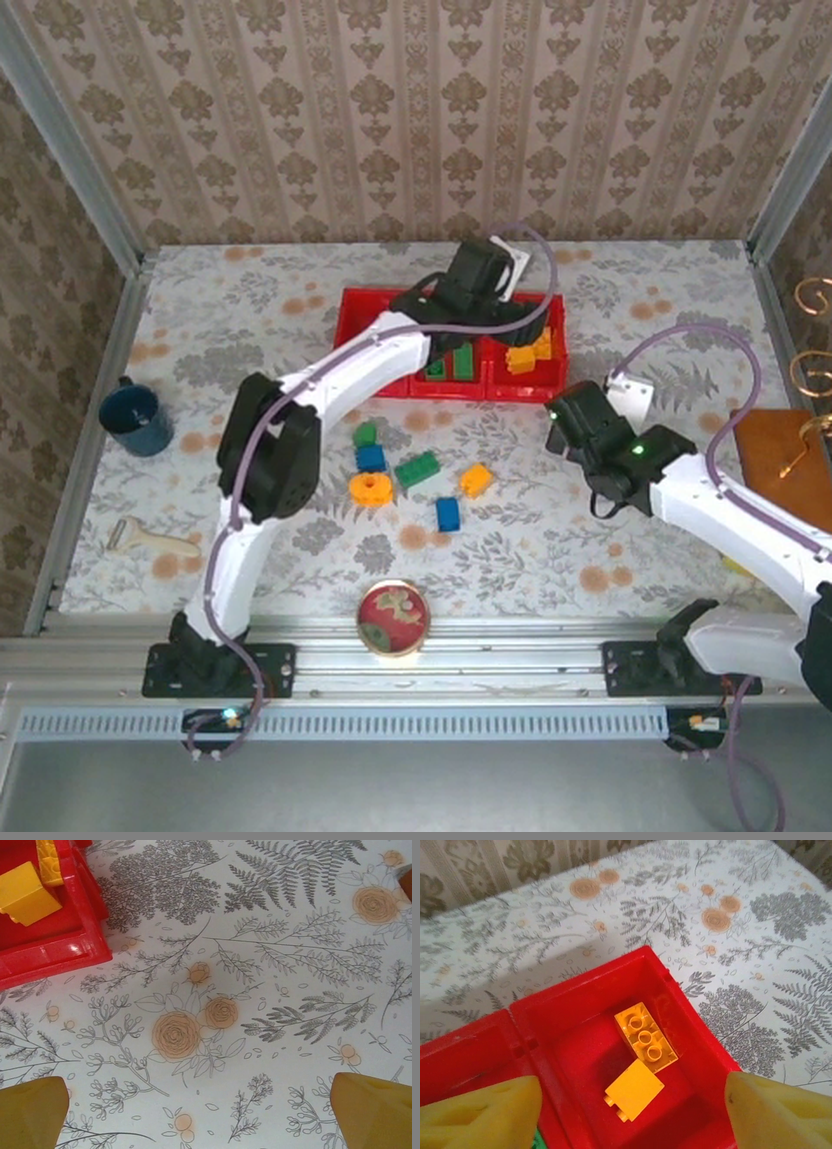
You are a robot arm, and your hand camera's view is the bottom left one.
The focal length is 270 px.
Measured from the fingertips, the red tray @ (45, 953) is 16.6 cm away.
